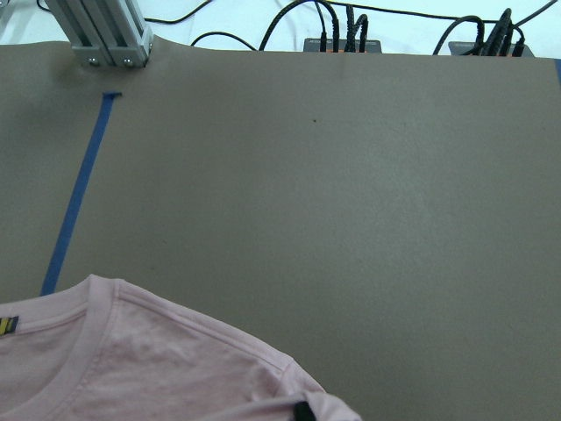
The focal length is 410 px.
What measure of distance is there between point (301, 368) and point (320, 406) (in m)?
0.024

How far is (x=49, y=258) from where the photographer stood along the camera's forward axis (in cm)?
29.4

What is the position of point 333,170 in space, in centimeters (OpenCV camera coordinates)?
(4.0, -3.0, 31.5)

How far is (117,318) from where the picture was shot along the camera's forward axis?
0.273m

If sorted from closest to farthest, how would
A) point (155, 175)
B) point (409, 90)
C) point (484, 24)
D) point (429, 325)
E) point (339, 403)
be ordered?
point (339, 403) → point (429, 325) → point (155, 175) → point (409, 90) → point (484, 24)

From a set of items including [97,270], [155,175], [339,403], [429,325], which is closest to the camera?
[339,403]

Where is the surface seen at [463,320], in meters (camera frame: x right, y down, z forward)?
(0.117, 0.072, 0.262)

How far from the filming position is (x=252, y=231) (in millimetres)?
296

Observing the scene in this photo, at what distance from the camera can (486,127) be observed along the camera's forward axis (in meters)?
0.325

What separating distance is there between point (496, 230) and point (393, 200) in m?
0.074

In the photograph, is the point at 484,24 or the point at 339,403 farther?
the point at 484,24

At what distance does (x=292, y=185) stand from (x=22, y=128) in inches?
9.40

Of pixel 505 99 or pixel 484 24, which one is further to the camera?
pixel 484 24

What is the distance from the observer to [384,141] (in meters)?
0.324

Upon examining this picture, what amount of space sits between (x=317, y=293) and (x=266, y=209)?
0.239 ft

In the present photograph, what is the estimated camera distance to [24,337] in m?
0.270

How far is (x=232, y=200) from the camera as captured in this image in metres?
0.307

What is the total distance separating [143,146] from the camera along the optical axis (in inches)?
13.06

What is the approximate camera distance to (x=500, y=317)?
262 mm

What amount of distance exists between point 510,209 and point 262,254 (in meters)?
0.183

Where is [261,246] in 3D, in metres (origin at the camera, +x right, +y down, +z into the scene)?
(-0.014, 0.027, 0.290)

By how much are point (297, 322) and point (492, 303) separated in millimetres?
128

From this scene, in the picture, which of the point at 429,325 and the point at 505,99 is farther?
the point at 505,99
